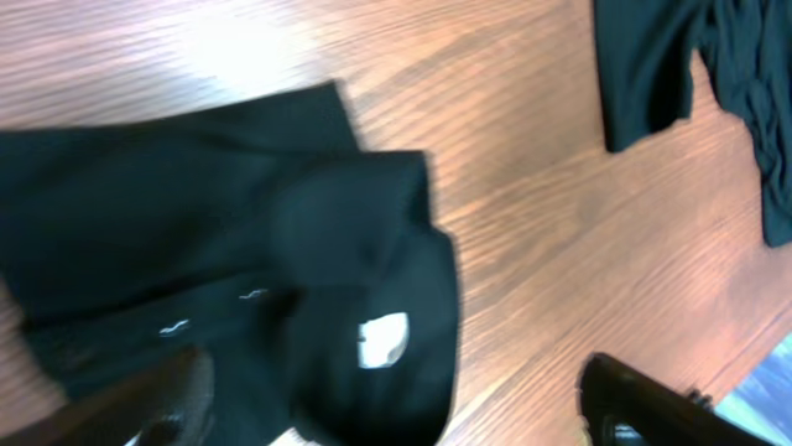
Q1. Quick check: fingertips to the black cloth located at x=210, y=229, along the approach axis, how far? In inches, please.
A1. Approx. 4.3 in.

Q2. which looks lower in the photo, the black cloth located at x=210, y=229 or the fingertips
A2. In the photo, the fingertips appear lower than the black cloth located at x=210, y=229.

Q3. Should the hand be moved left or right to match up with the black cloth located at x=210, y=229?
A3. Easy: left.

